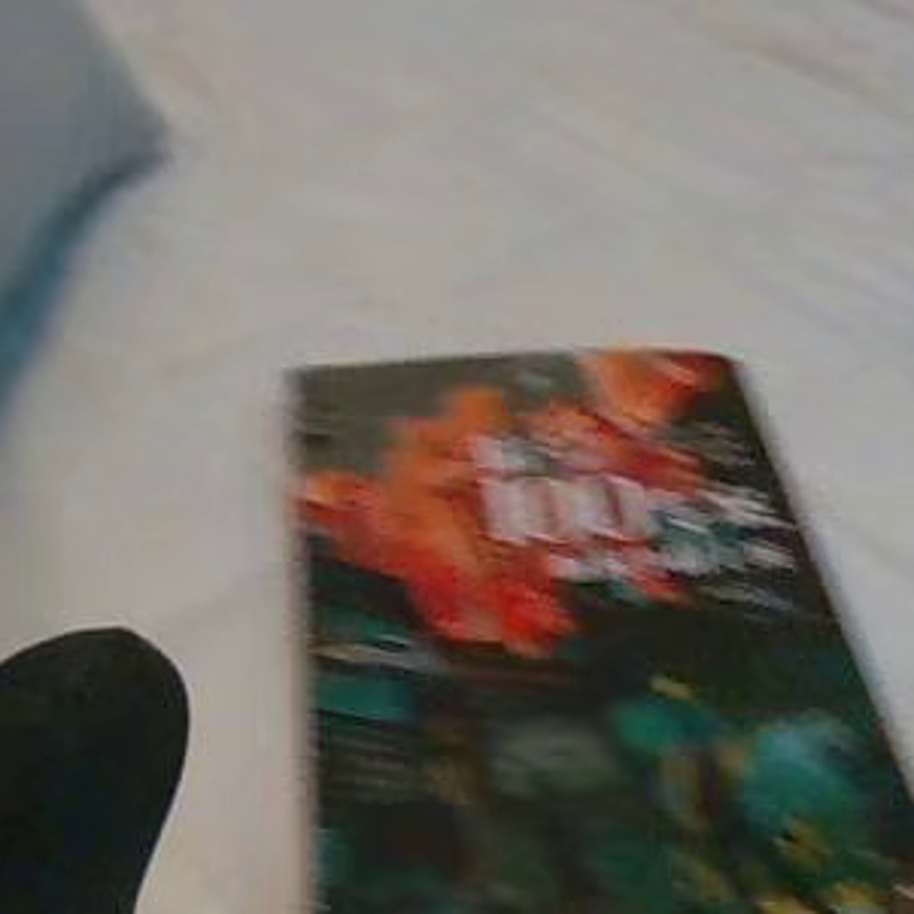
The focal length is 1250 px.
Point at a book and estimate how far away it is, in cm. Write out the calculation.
Position in the image: (605, 769)
Edges: (308, 689), (851, 654)
Size in pixels = √((851 - 308)² + (689 - 654)²) = 544 px
True size ≈ 13.5 cm
Distance = focal length × true size / size in pixels = 1250 × 13.5 / 544 = 31.0 cm
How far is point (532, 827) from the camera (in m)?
0.27
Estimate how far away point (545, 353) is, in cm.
38.0
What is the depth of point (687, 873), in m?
0.27
